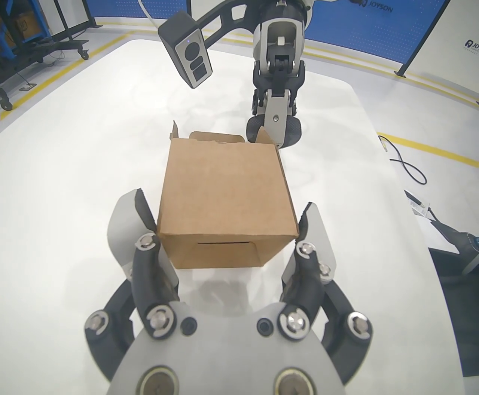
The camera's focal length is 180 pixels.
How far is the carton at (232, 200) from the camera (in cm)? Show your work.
Physical size ≈ 7.9 cm
Edges: (161, 199), (291, 201)
Size in pixels = √((291 − 161)² + (201 − 199)²) = 130 px
Distance from the camera = focal length × physical size ÷ size in pixels = 180 × 7.9 ÷ 130 = 10.9 cm
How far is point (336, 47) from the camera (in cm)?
224.1
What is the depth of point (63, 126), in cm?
24.3
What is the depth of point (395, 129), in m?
1.46
